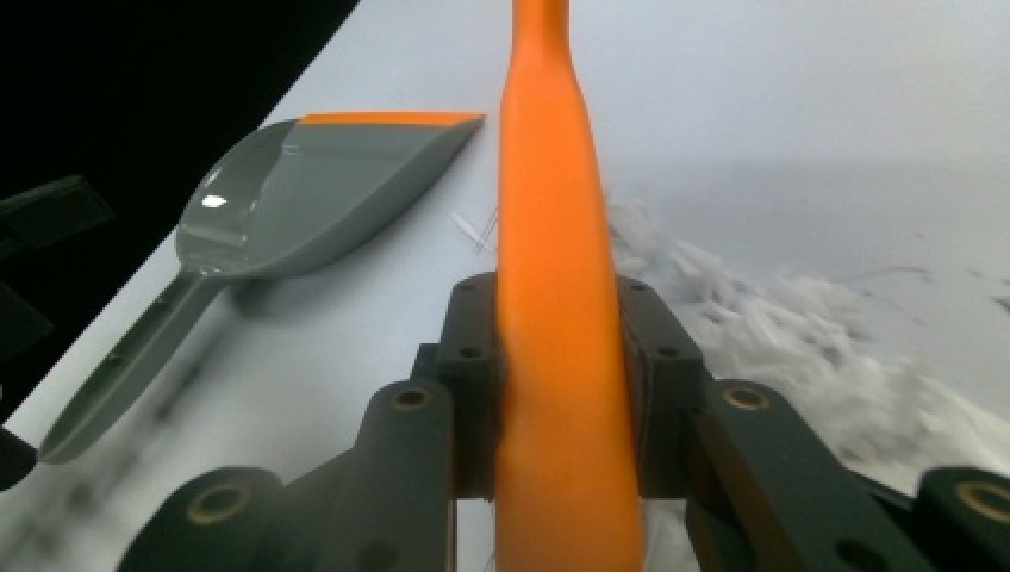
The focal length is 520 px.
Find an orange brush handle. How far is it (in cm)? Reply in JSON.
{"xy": [565, 489], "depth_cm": 7.4}
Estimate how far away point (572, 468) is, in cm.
7.5
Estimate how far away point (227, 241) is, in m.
0.314
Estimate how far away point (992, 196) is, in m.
0.152
